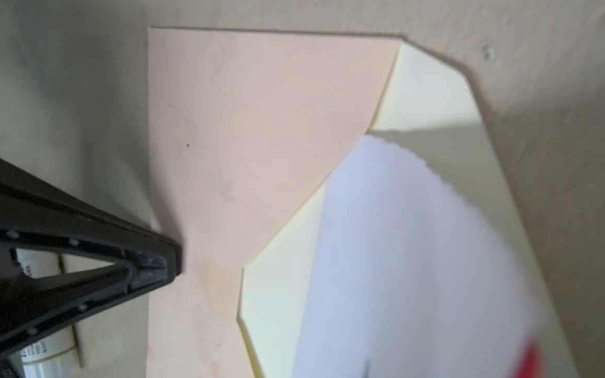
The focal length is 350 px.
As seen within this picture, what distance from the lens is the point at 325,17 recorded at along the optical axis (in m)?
0.092

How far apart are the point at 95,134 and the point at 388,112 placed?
16.6 cm

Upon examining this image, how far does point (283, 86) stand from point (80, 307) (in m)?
0.112

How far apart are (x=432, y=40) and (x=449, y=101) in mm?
13

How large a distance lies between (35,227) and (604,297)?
15.8cm

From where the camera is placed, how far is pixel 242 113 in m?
0.118

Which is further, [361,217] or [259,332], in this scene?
[259,332]

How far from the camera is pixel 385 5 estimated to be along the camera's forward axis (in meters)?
0.080

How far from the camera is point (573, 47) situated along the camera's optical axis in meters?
0.056

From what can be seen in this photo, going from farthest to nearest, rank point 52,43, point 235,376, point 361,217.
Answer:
point 52,43
point 235,376
point 361,217

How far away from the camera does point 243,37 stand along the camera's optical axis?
0.114 m

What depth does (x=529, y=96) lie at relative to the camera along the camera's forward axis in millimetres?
61

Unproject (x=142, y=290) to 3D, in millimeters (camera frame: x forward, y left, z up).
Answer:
(149, 60, -38)

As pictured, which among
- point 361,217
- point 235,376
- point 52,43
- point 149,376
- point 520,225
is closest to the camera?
point 520,225

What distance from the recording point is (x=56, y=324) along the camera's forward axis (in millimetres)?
145

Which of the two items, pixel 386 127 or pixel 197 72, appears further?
pixel 197 72

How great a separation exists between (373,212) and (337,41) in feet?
0.136

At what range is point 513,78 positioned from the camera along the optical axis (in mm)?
63

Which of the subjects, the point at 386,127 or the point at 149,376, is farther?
the point at 149,376

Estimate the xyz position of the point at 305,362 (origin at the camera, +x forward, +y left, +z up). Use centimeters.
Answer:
(11.1, -0.2, -5.1)

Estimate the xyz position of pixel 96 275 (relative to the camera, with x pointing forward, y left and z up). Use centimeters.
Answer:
(15.4, 7.8, -3.2)

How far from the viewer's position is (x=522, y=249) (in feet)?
0.209

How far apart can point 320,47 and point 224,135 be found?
4.7cm
